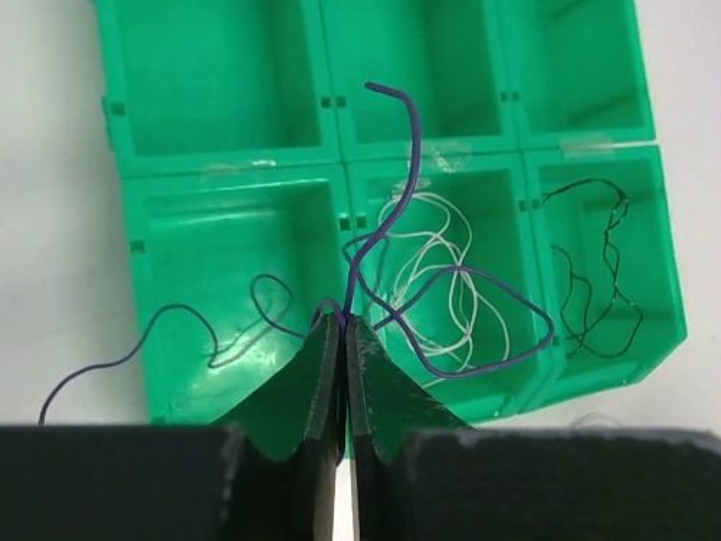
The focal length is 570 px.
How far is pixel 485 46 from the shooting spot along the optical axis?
1.202 ft

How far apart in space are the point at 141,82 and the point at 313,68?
0.12 metres

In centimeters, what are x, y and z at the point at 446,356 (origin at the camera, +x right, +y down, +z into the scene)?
(6.2, 6.1, 41.0)

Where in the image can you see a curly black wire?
[615,282]

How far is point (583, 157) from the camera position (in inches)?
14.97

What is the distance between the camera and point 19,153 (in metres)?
0.33

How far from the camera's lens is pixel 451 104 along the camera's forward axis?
0.40 m

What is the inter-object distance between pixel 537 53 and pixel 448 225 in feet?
0.56

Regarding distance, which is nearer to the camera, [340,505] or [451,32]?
[340,505]

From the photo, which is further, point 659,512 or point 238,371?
point 238,371

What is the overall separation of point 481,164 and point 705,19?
1.230 ft

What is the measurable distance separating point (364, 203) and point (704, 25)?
0.45m

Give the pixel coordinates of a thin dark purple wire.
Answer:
(416, 150)

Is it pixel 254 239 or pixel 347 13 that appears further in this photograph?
pixel 347 13

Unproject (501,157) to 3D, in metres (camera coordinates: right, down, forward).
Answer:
(0.090, -0.072, 0.359)

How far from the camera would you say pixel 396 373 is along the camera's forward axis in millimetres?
101

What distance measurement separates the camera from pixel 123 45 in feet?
1.14

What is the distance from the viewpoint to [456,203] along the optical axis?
40.3cm

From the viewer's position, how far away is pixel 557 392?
40.4cm
